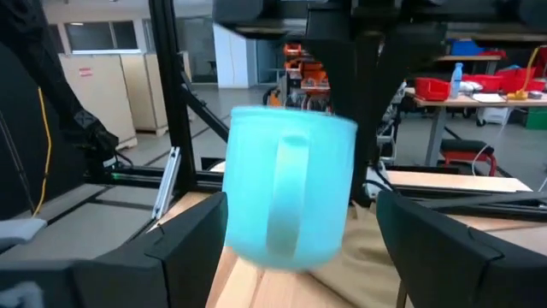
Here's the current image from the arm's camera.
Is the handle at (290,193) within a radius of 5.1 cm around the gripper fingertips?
Yes.
